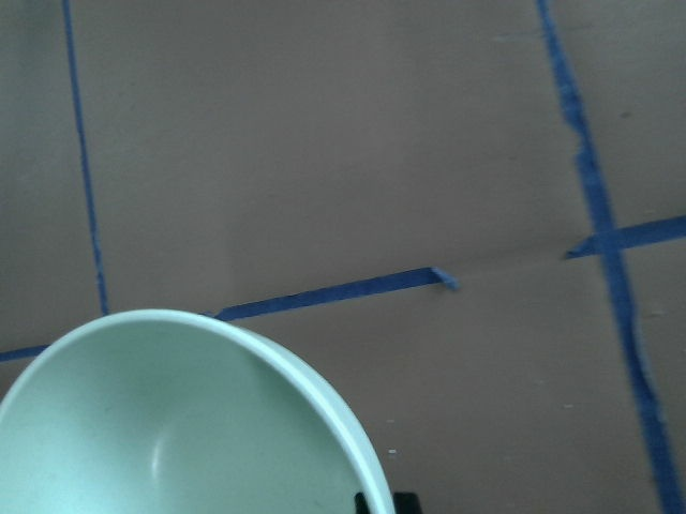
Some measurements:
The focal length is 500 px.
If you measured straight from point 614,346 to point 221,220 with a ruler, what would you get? I get 266 mm.
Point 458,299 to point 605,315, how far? approx 73 mm
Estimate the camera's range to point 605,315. Around 240 mm.
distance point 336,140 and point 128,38 Best guess: 238 mm.
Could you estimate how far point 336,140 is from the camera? 318 mm or so.
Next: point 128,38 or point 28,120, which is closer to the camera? Point 128,38 is nearer the lens.
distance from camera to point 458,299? It's 277 mm away.
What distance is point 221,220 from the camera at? Roughly 369 mm.
